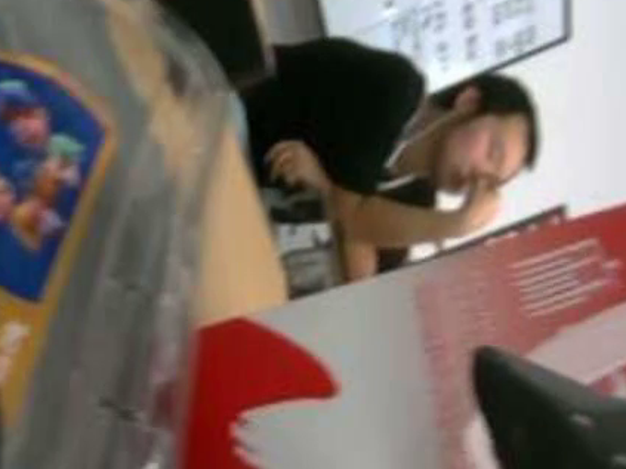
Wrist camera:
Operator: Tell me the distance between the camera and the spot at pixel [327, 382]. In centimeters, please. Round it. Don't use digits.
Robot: Thirty-five centimetres.
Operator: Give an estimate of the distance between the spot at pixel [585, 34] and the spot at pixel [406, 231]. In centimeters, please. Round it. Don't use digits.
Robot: One hundred thirty-nine centimetres.
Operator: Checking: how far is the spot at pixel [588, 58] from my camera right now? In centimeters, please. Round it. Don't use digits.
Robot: Two hundred ninety centimetres.
